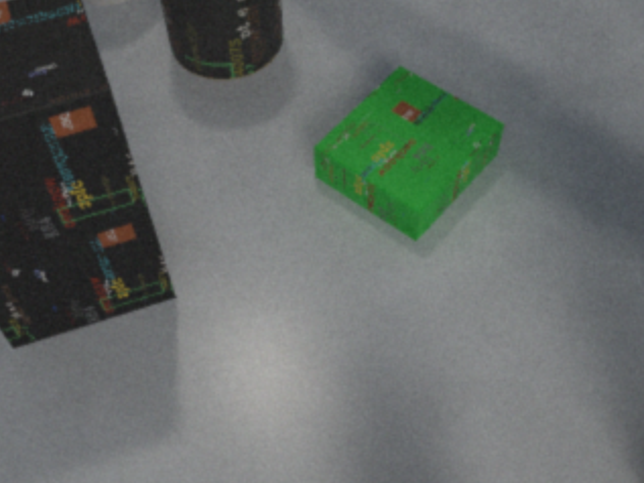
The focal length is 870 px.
[INFO] pixel (x=378, y=153) vs the box at (x=19, y=161) nearer camera: box at (x=19, y=161)
[INFO] pixel (x=118, y=78) camera distance (millimetres): 568
[INFO] pixel (x=112, y=291) depth value (millimetres): 447
[INFO] distance from the box at (x=19, y=161) to pixel (x=118, y=78) (millimetres): 226
[INFO] pixel (x=488, y=370) z distance from camera (millimetres): 446
[INFO] pixel (x=439, y=216) vs pixel (x=49, y=136) farther: pixel (x=439, y=216)
